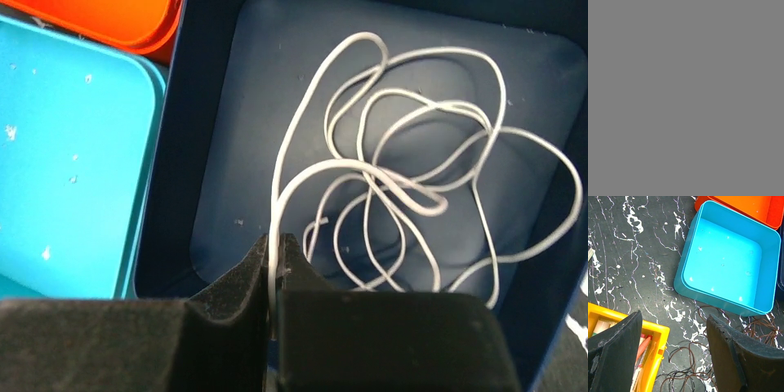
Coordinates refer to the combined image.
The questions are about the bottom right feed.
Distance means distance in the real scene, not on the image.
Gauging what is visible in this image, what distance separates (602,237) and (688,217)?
186mm

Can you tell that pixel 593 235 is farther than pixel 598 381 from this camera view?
Yes

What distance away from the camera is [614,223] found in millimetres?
333

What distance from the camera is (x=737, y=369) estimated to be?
0.250 feet

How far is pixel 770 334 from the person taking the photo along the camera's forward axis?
0.393 m

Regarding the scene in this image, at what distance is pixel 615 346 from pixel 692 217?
36.7 centimetres

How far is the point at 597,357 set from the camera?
65 mm

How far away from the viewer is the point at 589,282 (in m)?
0.298

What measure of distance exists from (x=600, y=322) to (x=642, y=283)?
10.1cm

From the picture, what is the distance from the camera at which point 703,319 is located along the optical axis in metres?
0.351

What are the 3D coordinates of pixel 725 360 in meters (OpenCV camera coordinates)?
(0.020, 0.035, 0.094)

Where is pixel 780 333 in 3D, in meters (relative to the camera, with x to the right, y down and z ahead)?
(0.210, 0.089, 0.403)

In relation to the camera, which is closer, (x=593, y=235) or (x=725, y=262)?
(x=593, y=235)

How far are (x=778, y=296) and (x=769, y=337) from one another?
3.59 inches

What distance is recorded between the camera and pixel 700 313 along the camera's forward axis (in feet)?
1.155

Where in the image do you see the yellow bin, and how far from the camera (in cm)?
[658, 333], 24.7 cm

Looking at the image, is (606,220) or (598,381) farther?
(606,220)

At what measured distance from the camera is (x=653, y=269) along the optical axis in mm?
339
